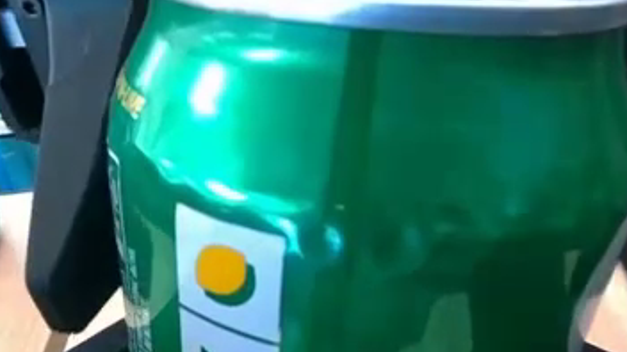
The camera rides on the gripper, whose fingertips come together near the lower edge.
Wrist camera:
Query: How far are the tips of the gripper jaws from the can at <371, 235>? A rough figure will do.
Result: 6 cm
